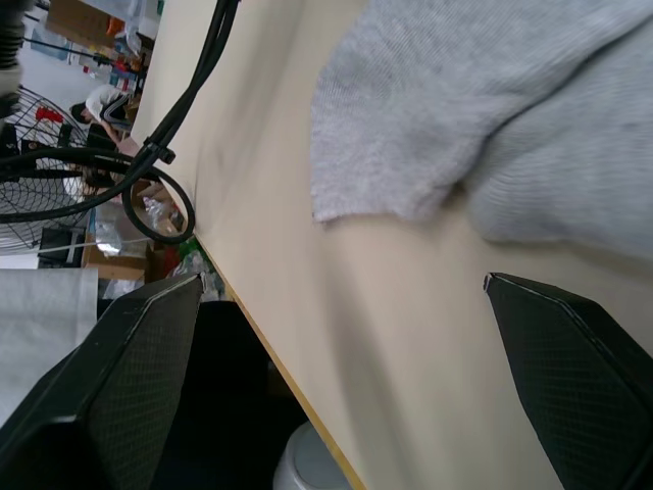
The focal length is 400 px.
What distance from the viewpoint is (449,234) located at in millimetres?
117

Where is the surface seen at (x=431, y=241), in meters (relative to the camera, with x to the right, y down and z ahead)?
(0.033, 0.000, 0.123)

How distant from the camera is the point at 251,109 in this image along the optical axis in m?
0.265

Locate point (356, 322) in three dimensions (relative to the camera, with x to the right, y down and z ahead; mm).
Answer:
(12, 30, 151)

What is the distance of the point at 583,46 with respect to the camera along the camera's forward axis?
3.17 inches

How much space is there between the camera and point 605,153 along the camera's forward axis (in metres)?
0.074

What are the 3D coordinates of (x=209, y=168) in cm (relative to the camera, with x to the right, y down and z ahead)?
(-9.2, -5.8, 31.8)

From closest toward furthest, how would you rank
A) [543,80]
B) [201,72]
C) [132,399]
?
[132,399] < [543,80] < [201,72]

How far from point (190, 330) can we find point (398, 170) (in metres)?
0.080

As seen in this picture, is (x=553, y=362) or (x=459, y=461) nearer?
(x=553, y=362)

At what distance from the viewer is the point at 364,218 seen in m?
0.153

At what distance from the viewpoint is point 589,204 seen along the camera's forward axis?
78 mm

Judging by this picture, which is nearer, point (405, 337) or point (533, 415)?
point (533, 415)

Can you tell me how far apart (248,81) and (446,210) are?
0.209m

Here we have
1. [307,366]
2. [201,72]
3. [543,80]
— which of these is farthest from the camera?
[201,72]

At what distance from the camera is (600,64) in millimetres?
80

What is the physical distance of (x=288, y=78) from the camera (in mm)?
227

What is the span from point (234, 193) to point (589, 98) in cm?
22.4

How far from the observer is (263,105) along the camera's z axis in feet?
0.822

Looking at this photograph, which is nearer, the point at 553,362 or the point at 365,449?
the point at 553,362

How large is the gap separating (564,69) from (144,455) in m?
0.111

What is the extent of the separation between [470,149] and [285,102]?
0.148m

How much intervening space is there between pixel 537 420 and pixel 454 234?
53 mm
